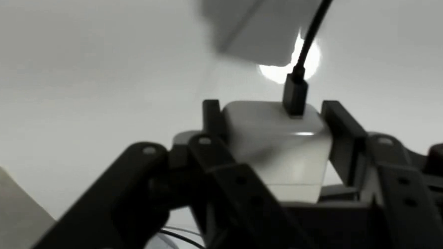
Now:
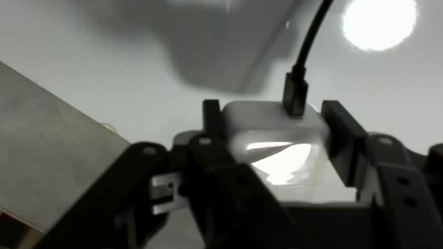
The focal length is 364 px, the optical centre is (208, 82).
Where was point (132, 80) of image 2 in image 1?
out of view
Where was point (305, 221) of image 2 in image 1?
on the gripper
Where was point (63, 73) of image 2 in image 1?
out of view
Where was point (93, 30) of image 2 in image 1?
out of view
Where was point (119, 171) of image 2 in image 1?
on the gripper
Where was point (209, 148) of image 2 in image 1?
on the gripper
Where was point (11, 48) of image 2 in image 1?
out of view
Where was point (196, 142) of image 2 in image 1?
on the gripper
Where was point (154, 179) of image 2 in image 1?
on the gripper
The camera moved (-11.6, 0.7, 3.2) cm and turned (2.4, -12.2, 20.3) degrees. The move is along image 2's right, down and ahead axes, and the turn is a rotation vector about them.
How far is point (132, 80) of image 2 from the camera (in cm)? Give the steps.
In image 1: out of view, so can't triangulate
Estimated depth ≈ 21.6 cm
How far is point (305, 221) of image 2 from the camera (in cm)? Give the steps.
In image 1: it moves with the camera, so can't triangulate
Estimated depth ≈ 8.9 cm
